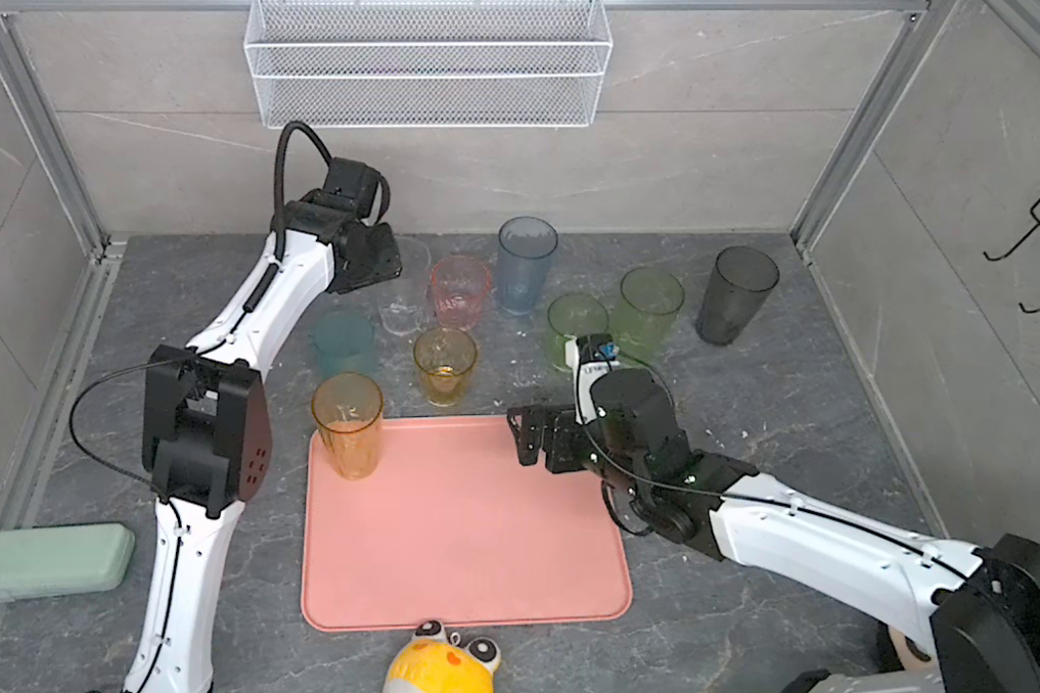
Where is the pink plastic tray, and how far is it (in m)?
(448, 513), 0.927 m
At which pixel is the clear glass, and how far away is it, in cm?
(400, 320), 109.4 cm
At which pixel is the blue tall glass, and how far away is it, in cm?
(526, 250), 103.4 cm
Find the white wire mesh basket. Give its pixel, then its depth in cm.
(306, 75), 95.8 cm
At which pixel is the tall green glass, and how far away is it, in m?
(649, 303), 0.998 m
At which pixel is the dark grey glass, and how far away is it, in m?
(743, 277), 1.005 m
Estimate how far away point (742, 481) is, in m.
0.618
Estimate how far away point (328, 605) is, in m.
0.853
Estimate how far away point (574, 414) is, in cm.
77.7
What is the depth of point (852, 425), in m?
1.014
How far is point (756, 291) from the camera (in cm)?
100.8
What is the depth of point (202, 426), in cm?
62.9
